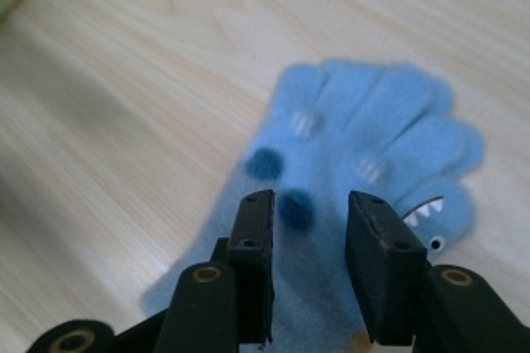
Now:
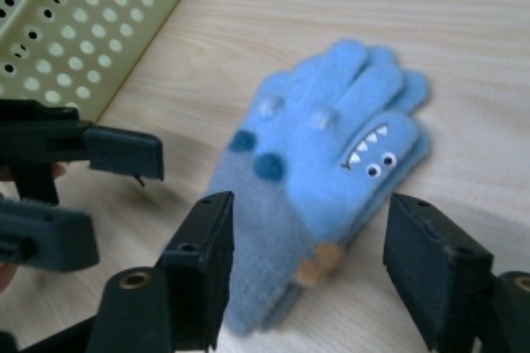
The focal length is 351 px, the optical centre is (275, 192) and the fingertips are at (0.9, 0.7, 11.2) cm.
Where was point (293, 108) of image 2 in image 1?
[336, 136]
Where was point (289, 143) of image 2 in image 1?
[330, 185]
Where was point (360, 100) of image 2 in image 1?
[417, 156]
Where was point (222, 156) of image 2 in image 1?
[239, 179]
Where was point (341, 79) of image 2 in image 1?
[399, 119]
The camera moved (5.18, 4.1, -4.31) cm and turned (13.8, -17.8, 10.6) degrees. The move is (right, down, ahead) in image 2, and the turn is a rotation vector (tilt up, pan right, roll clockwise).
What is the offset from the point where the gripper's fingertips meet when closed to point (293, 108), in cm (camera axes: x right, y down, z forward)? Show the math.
Same point in image 1: (336, 136)
Lens distortion: small
Corrected for the turn = (336, 136) rotated by (-13.8, 17.8, -10.6) degrees = (452, 198)
Disparity in x = 452 - 293 = 159 px
Pixels from centre = 452 - 275 = 177 px
Depth = (focal length * move right - pixels from centre * move ahead) / disparity = (351 * 5.18 - 177 * (-4.31)) / 159 = (1818.18 - (-762.87)) / 159 = 2581.05 / 159 = 16.2 cm
Right of the camera = (x - centre x) * depth / focal length = (293 - 275) * 16.2 / 351 = 0.8 cm
Down from the camera = (y - centre y) * depth / focal length = (108 - 192) * 16.2 / 351 = -3.9 cm
From the fingertips = (right, down, depth) - fingertips = (0.8, -3.9, 16.2) - (0.9, 0.7, 11.2) = (-0.1, -4.6, 5.0) cm
Would the fingertips close on that exact spot? no
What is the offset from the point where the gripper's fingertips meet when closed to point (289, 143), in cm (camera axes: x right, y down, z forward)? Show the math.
Same point in image 1: (330, 185)
Lens distortion: small
Corrected for the turn = (330, 185) rotated by (-13.8, 17.8, -10.6) degrees = (460, 252)
Disparity in x = 460 - 289 = 171 px
Pixels from centre = 460 - 275 = 185 px
Depth = (focal length * move right - pixels from centre * move ahead) / disparity = (351 * 5.18 - 185 * (-4.31)) / 171 = (1818.18 - (-797.35)) / 171 = 2615.53 / 171 = 15.3 cm
Right of the camera = (x - centre x) * depth / focal length = (289 - 275) * 15.3 / 351 = 0.6 cm
Down from the camera = (y - centre y) * depth / focal length = (143 - 192) * 15.3 / 351 = -2.1 cm
From the fingertips = (right, down, depth) - fingertips = (0.6, -2.1, 15.3) - (0.9, 0.7, 11.2) = (-0.3, -2.8, 4.1) cm
Would the fingertips close on that exact spot? no
